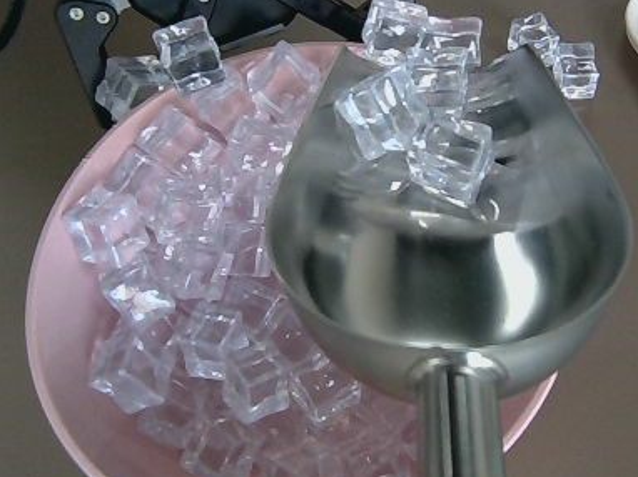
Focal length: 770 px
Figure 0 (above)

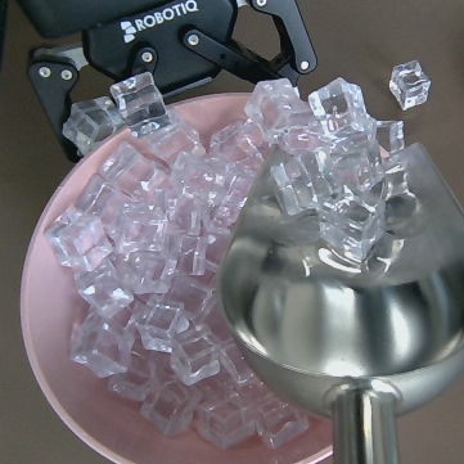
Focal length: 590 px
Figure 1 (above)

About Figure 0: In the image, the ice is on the left.
